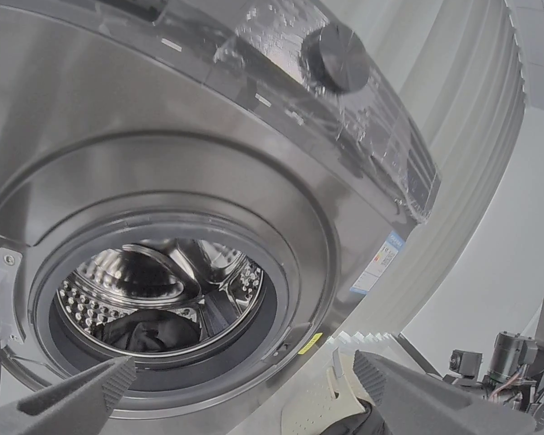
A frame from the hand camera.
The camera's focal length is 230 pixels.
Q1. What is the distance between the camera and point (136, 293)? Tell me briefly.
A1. The estimated depth of point (136, 293) from the camera is 21.6 in.

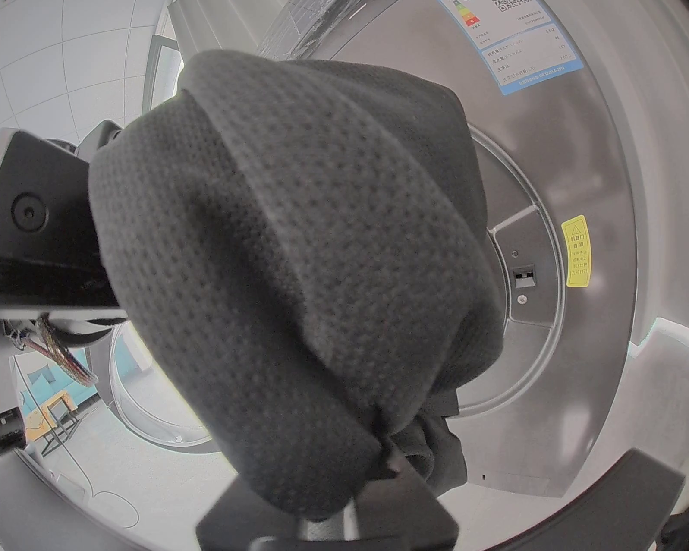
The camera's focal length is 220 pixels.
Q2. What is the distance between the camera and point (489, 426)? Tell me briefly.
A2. The estimated depth of point (489, 426) from the camera is 9.4 in.

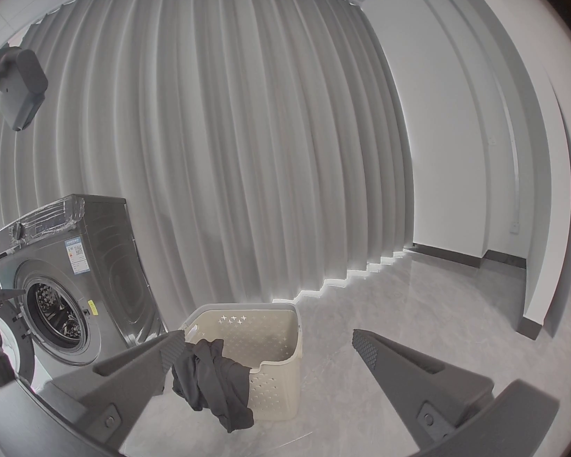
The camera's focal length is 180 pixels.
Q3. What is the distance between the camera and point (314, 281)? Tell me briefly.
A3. The estimated depth of point (314, 281) from the camera is 47.6 in.

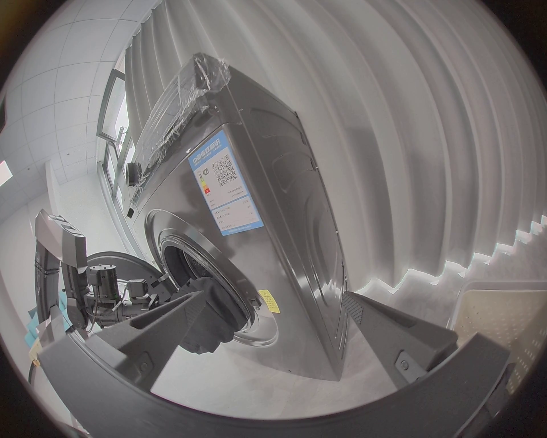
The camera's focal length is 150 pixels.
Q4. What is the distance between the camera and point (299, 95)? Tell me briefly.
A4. The estimated depth of point (299, 95) from the camera is 16.3 in.

